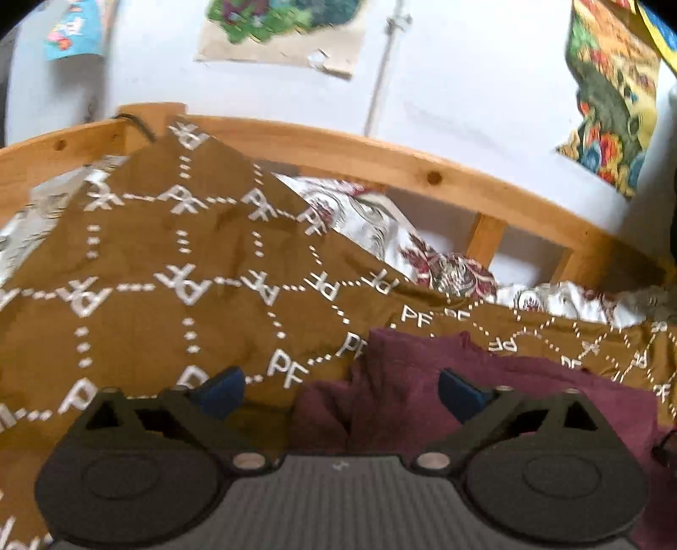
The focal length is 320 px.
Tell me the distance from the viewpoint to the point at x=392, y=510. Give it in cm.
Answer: It's about 4.5 centimeters away.
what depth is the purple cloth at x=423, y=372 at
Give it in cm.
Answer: Roughly 21.7 centimeters.
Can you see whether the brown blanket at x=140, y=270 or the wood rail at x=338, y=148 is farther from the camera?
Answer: That's the wood rail.
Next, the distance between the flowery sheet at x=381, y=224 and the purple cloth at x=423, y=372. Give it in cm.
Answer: Just about 21.0 centimeters.
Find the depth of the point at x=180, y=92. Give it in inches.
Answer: 14.5 inches.
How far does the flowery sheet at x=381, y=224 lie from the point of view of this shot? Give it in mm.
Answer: That's 372 millimeters.
